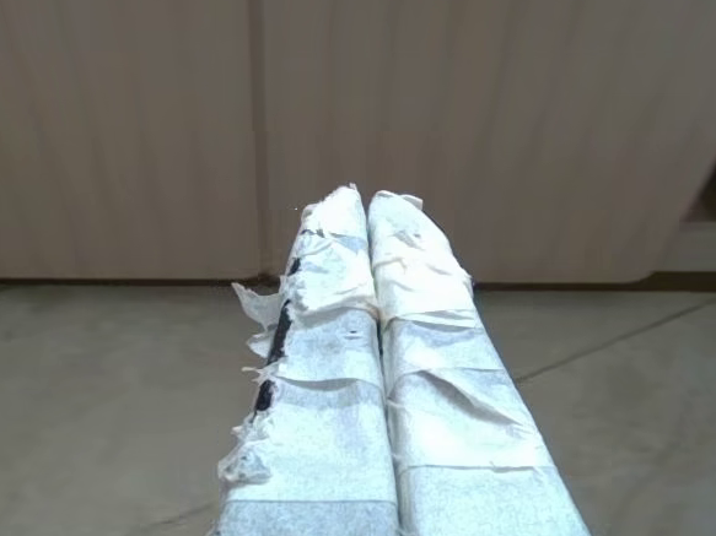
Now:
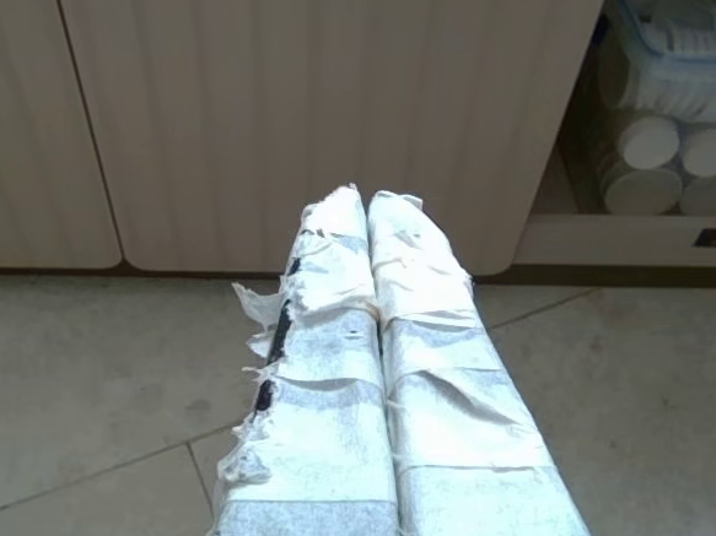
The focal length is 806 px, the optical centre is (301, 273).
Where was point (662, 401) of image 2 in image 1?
out of view
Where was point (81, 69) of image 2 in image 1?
[264, 80]
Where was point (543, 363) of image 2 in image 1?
[685, 370]
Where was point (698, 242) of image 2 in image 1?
out of view
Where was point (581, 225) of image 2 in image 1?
out of view
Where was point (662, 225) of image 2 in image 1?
out of view
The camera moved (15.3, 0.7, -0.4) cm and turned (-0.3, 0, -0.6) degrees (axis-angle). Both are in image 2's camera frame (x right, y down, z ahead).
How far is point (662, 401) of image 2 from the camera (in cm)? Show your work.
In image 1: out of view, so can't triangulate
Depth ~ 85.1 cm
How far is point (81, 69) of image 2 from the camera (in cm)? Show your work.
In image 1: (264, 80)
Lens distortion: small
With the camera's turn undone = (264, 80) rotated by (0.3, 0, 0.6) degrees = (266, 75)
Parallax in x = 266 - 81 = 185 px
Pixels from centre = 266 - 301 = -35 px
Depth = (focal length * move right - pixels from centre * move ahead) / parallax = (806 * 15.3 - (-35) * (-0.4)) / 185 = (12331.8 - 14) / 185 = 12317.8 / 185 = 66.6 cm
